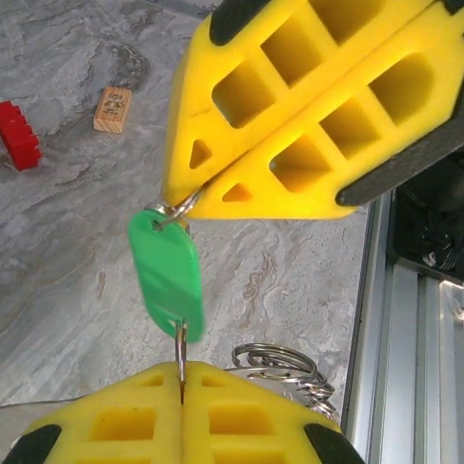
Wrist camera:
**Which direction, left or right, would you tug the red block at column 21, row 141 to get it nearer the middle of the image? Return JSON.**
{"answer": "right"}

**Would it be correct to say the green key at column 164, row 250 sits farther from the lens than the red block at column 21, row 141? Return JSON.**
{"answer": "no"}

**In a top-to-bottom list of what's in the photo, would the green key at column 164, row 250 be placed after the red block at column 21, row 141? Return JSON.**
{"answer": "yes"}

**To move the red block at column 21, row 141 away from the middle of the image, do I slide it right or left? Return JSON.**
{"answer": "left"}

